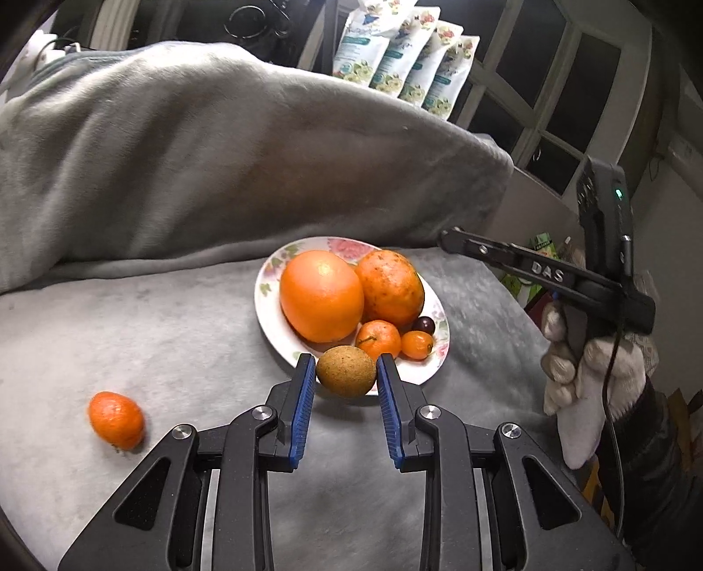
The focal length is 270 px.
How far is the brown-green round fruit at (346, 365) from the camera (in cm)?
12.7
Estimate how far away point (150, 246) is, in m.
0.216
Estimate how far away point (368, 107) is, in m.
0.219
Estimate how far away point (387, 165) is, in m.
0.279
